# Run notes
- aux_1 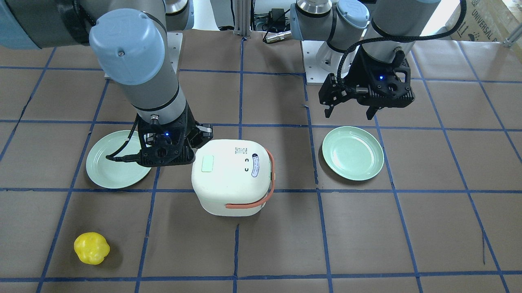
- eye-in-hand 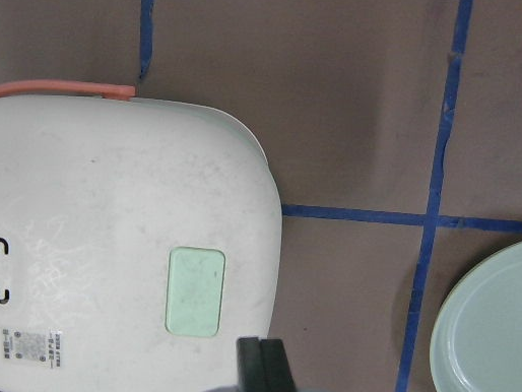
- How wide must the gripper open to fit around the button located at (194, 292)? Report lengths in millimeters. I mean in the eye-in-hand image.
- 25 mm.
